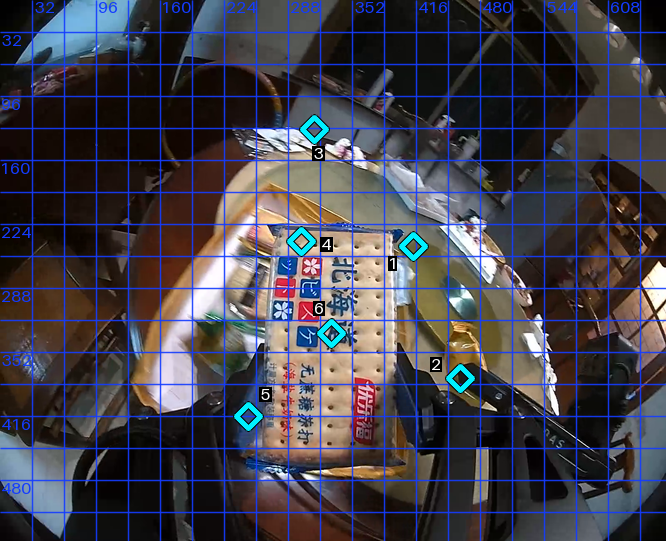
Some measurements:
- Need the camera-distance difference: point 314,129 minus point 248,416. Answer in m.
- 1.326 metres.
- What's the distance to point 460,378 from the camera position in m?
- 0.173 metres.
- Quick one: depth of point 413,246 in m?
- 0.547 metres.
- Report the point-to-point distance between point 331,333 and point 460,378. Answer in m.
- 0.136 metres.
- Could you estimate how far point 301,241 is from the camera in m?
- 0.113 metres.
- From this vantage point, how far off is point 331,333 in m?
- 0.102 metres.
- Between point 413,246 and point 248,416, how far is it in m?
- 0.534 metres.
